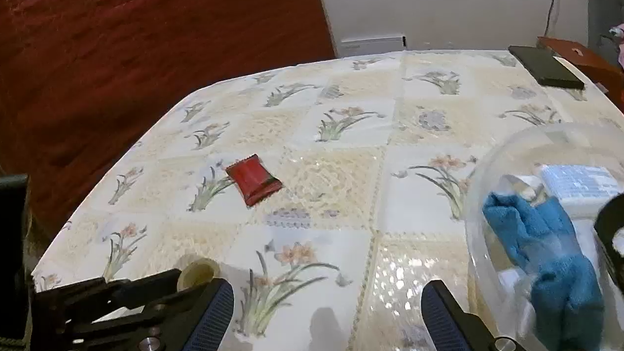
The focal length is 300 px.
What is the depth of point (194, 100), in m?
0.564
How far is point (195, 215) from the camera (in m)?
0.277
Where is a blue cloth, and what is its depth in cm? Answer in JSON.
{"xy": [537, 237], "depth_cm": 13.0}
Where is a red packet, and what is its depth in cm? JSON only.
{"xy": [255, 181], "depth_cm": 27.7}
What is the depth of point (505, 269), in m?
0.158
